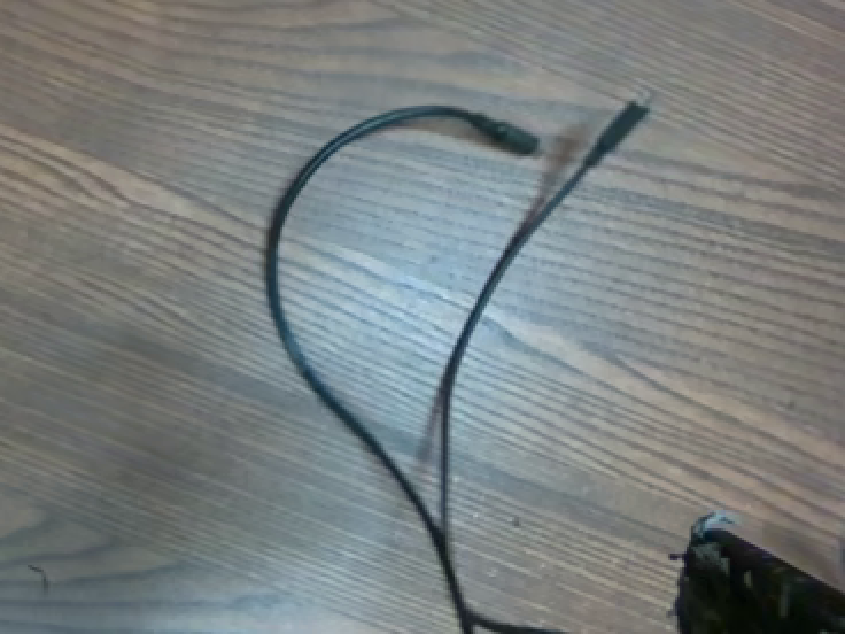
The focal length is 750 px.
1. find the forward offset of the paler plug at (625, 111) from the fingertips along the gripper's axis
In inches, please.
The gripper's remaining advance to be level with the paler plug at (625, 111) is 12.2 in.
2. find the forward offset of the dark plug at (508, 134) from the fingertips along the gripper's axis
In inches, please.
The gripper's remaining advance to be level with the dark plug at (508, 134) is 11.7 in.
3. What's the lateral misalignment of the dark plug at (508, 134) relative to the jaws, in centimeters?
Compared with the fingertips, the dark plug at (508, 134) sits off to the side by 9.1 cm to the right.
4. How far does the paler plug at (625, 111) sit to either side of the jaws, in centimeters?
Taken left-right from the claw, the paler plug at (625, 111) is located 15.2 cm to the right.
